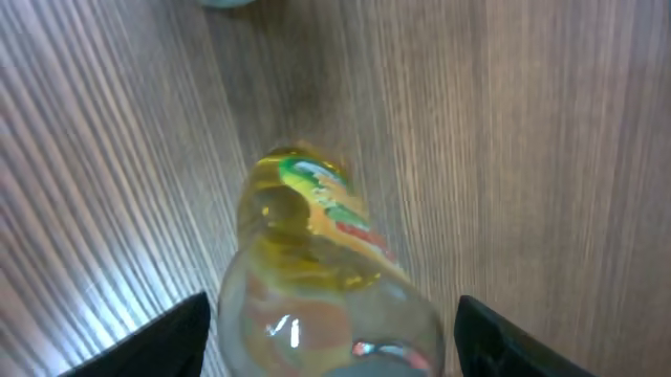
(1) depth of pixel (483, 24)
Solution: Close to 18 cm.
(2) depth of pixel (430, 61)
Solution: Close to 18 cm.
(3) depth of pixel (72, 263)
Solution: Close to 19 cm.
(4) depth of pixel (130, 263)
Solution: Close to 19 cm.
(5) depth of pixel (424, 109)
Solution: Close to 19 cm.
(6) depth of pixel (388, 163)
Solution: Close to 20 cm.
